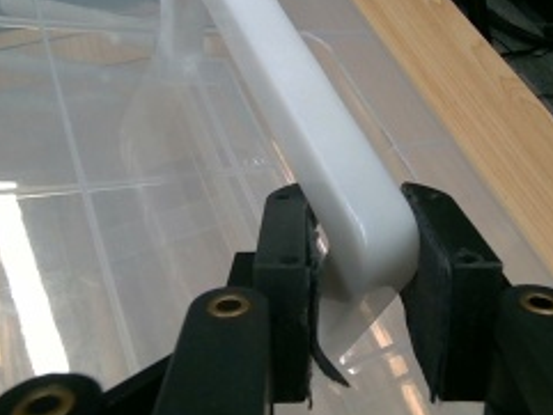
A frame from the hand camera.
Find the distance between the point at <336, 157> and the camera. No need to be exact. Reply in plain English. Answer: Its depth is about 99 mm.
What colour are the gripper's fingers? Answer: Black.
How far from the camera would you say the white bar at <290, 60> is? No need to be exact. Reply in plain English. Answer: The camera is 121 mm from the white bar at <290, 60>.
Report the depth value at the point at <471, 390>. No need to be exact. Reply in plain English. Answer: 79 mm.
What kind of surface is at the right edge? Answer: It is a light wood-grain surface, like a tabletop.
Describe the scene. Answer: A robot gripper has its two fingers on either side of a smooth, rounded white handle-like piece. Below it is a clear plastic surface with raised lines and bright reflections. A light wood surface and some dark clutter show at the upper right.
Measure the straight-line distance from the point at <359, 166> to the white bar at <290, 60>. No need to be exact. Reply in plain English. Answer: Close to 38 mm.
